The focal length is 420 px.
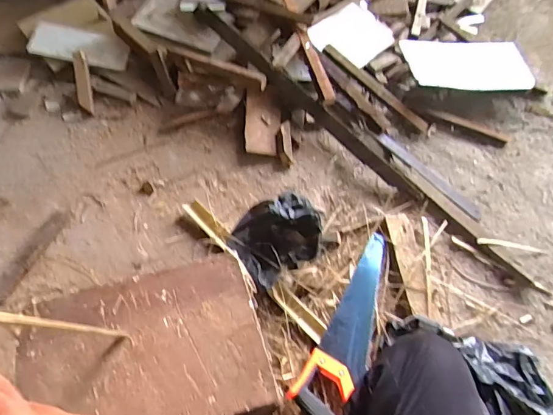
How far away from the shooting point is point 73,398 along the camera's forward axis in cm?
52.3

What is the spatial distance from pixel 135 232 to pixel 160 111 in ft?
1.198

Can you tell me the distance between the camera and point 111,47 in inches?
45.11

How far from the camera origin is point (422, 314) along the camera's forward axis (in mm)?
832

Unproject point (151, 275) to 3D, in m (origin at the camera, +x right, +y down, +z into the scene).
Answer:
(-0.188, 0.103, 0.621)

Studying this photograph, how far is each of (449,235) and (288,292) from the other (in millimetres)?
402

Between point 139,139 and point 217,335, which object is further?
point 139,139

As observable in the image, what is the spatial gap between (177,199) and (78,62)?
1.572 ft

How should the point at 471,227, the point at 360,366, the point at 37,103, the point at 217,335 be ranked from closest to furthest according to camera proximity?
the point at 217,335, the point at 360,366, the point at 471,227, the point at 37,103

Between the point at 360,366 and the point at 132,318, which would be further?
the point at 360,366

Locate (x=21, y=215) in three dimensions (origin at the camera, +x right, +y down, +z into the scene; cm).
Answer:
(-55.9, 1.7, 89.3)

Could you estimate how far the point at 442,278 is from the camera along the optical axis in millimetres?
920

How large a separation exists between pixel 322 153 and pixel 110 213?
517 millimetres

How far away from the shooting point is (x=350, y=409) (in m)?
0.591

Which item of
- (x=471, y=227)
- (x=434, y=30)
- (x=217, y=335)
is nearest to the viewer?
(x=217, y=335)

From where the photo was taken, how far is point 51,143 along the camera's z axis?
1017mm

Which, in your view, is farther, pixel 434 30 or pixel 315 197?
pixel 434 30

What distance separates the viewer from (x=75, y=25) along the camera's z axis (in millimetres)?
1158

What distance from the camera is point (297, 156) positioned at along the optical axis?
103.4 cm

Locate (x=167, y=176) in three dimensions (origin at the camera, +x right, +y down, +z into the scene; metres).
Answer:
(-0.260, -0.073, 0.986)

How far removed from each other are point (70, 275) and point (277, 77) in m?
0.665

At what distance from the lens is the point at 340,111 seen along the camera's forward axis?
3.717 feet

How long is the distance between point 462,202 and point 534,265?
19.9 centimetres
